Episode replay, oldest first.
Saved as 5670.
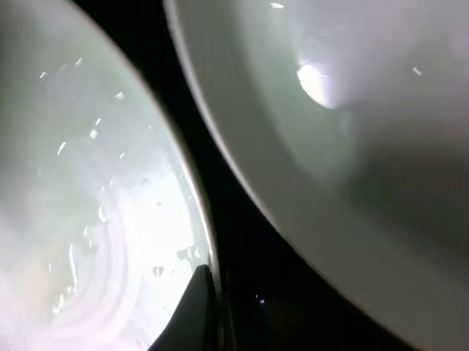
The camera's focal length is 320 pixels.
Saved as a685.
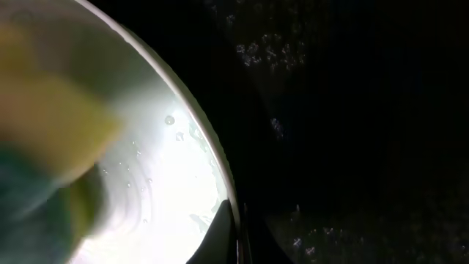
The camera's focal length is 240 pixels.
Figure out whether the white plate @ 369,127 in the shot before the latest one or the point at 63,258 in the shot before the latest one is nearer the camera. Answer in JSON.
{"result": "white plate @ 369,127 in the shot before the latest one"}

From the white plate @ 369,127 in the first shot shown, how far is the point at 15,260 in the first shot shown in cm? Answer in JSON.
{"result_cm": 14.1}

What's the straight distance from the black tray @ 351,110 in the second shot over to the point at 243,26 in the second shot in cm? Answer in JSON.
{"result_cm": 4.7}

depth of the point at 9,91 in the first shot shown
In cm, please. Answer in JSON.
{"result_cm": 10.9}

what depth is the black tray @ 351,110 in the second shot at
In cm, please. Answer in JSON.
{"result_cm": 8.0}

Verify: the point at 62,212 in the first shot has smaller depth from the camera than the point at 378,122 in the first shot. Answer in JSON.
{"result": false}

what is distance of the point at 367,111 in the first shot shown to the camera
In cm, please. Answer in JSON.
{"result_cm": 8.1}

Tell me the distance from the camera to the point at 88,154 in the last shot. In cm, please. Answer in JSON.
{"result_cm": 11.3}

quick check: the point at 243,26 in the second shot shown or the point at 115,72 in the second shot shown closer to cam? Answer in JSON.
{"result": "point at 243,26 in the second shot shown"}

